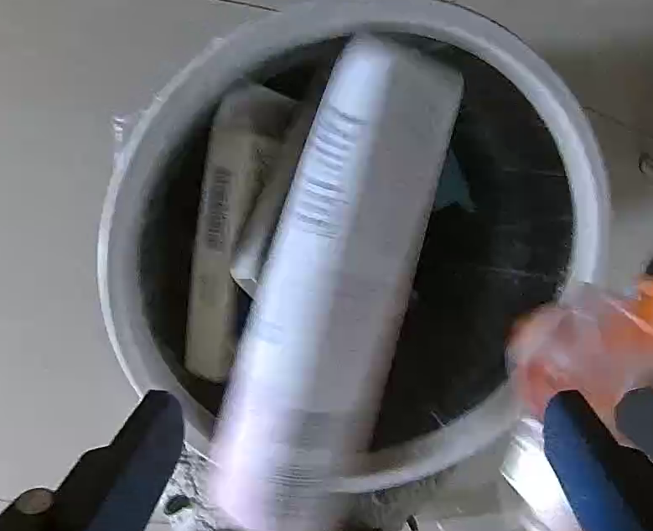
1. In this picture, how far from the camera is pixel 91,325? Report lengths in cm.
49 centimetres
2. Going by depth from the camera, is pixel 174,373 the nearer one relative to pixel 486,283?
yes
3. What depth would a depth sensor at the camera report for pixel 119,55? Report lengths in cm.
42 centimetres
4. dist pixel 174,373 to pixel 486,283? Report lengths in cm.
20 centimetres
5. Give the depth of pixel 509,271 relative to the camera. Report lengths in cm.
31 centimetres
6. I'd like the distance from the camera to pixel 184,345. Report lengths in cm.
25 centimetres
